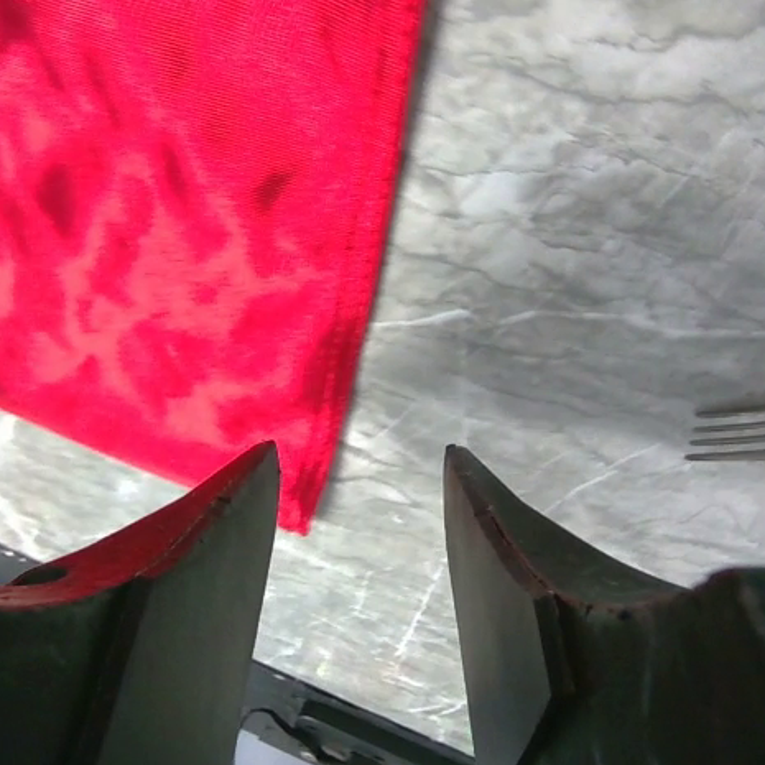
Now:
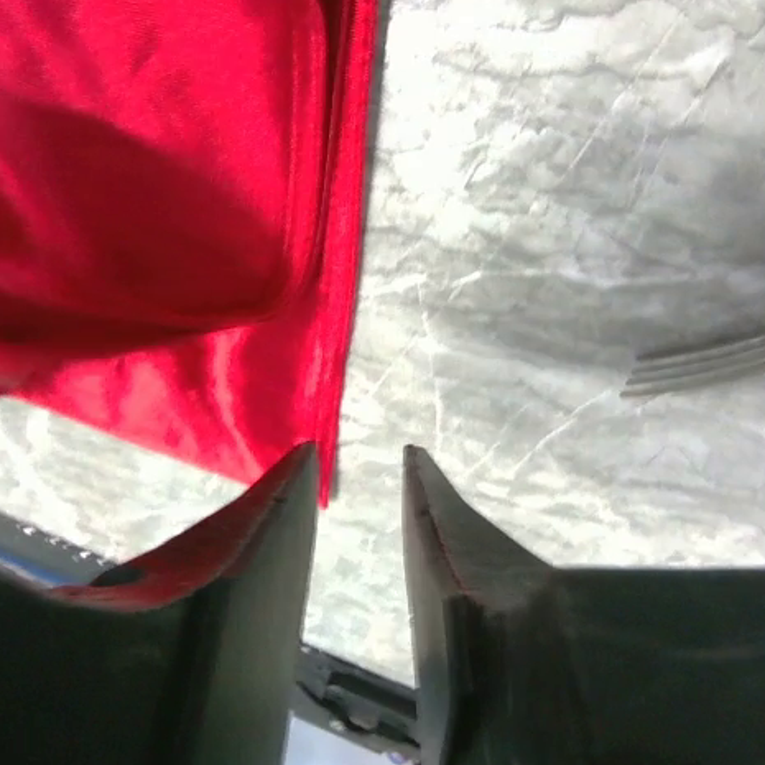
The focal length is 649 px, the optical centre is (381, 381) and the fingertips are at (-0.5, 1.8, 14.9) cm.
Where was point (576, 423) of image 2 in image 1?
[616, 475]
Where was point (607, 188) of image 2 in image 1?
[696, 232]
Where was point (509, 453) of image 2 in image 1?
[536, 499]
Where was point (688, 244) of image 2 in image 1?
out of view
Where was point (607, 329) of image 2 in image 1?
[668, 381]
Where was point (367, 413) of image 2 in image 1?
[381, 449]
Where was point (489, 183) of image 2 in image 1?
[560, 216]
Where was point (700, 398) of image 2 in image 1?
[759, 459]
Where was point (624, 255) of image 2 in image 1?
[702, 305]
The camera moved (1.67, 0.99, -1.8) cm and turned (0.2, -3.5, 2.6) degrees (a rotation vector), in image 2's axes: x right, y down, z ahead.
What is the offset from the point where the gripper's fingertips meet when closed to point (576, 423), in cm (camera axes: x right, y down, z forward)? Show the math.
Match in image 1: (616, 475)
Lens distortion: small
Without the rotation = (616, 475) rotated by (-0.2, 3.5, -2.6) degrees = (666, 468)
Parallax in x = 666 - 576 = 90 px
Pixels from centre = 666 - 381 = 285 px
Depth = (focal length × move right - pixels from centre × move ahead) / parallax = (649 × 1.67 - 285 × (-1.8)) / 90 = (1083.83 - (-513)) / 90 = 1596.83 / 90 = 17.7 cm
Right of the camera = (x - centre x) × depth / focal length = (576 - 381) × 17.7 / 649 = 5.3 cm
Down from the camera = (y - centre y) × depth / focal length = (423 - 381) × 17.7 / 649 = 1.1 cm
From the fingertips = (right, down, depth) - fingertips = (5.3, 1.1, 17.7) - (-0.5, 1.8, 14.9) = (5.8, -0.7, 2.8) cm
Would the fingertips close on that exact spot? no
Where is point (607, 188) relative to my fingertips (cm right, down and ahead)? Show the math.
Match in image 1: (696, 232)
Lens distortion: small
Without the rotation = (696, 232) rotated by (-0.2, 3.5, -2.6) degrees = (739, 214)
Parallax in x = 739 - 607 = 132 px
Pixels from centre = 739 - 381 = 358 px
Depth = (focal length × move right - pixels from centre × move ahead) / parallax = (649 × 1.67 - 358 × (-1.8)) / 132 = (1083.83 - (-644.4)) / 132 = 1728.23 / 132 = 13.1 cm
Right of the camera = (x - centre x) × depth / focal length = (607 - 381) × 13.1 / 649 = 4.6 cm
Down from the camera = (y - centre y) × depth / focal length = (188 - 381) × 13.1 / 649 = -3.9 cm
From the fingertips = (right, down, depth) - fingertips = (4.6, -3.9, 13.1) - (-0.5, 1.8, 14.9) = (5.1, -5.7, -1.8) cm
Would the fingertips close on that exact spot? no
